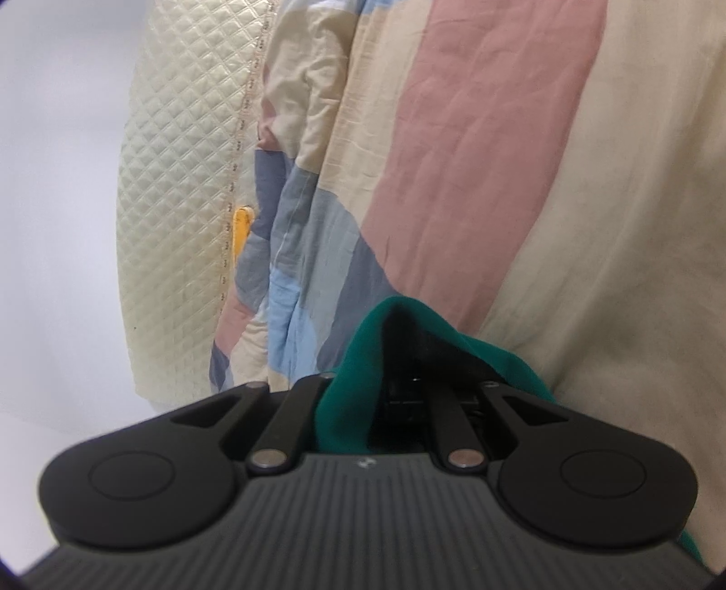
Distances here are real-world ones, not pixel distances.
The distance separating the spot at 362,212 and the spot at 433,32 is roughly 18.4 cm.
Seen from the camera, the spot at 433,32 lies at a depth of 21.7 cm.
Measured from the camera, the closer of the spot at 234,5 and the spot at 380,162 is the spot at 380,162.
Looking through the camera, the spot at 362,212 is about 32.7 cm away.
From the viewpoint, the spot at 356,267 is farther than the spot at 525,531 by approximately 28.6 cm.
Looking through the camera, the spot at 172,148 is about 73.1 cm away.
